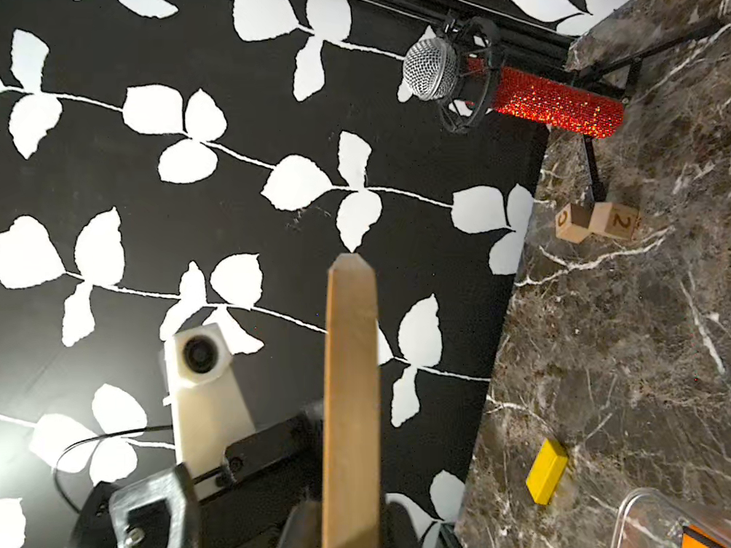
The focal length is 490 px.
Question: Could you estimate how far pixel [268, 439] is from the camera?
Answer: Depth: 29.4cm.

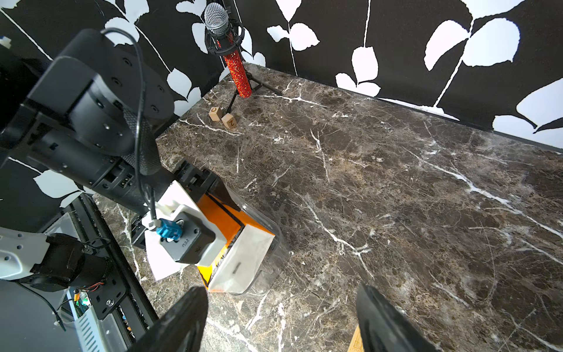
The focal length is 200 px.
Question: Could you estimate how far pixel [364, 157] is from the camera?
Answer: Depth: 46.7cm.

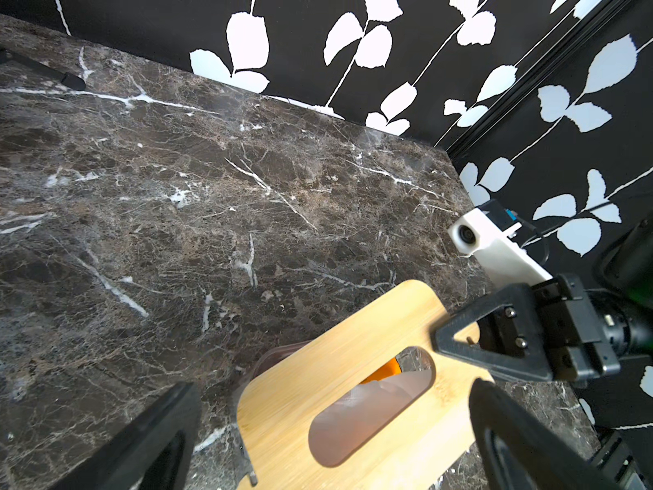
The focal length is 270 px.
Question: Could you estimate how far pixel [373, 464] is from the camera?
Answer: Depth: 17.8cm.

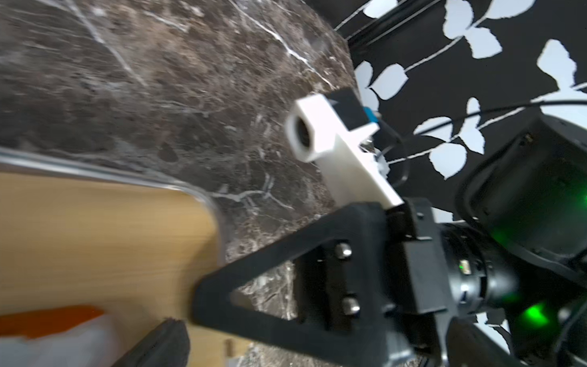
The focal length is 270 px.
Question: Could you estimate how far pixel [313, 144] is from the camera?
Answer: Depth: 16.5cm.

